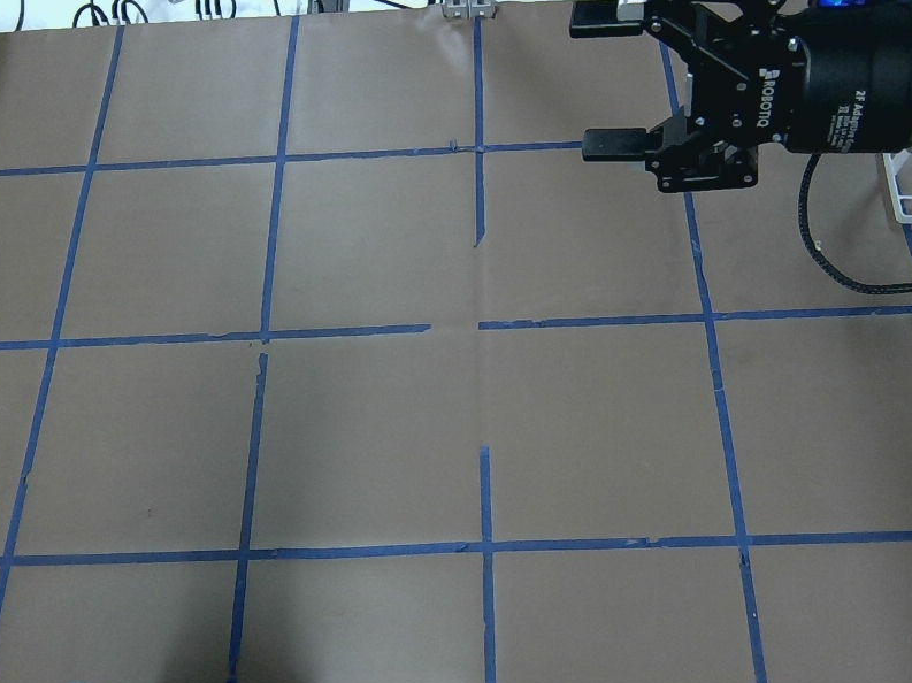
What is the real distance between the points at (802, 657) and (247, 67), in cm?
93.4
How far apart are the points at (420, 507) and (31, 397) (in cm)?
44.7
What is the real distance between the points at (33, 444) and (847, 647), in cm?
83.7
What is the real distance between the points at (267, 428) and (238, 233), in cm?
24.7
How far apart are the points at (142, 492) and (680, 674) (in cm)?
55.7
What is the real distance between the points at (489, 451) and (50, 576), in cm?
45.4
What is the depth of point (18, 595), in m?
0.79
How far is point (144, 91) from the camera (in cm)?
104.7
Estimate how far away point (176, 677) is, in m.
0.75
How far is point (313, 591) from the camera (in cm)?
77.5
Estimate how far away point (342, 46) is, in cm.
106.0
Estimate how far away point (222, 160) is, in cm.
99.6
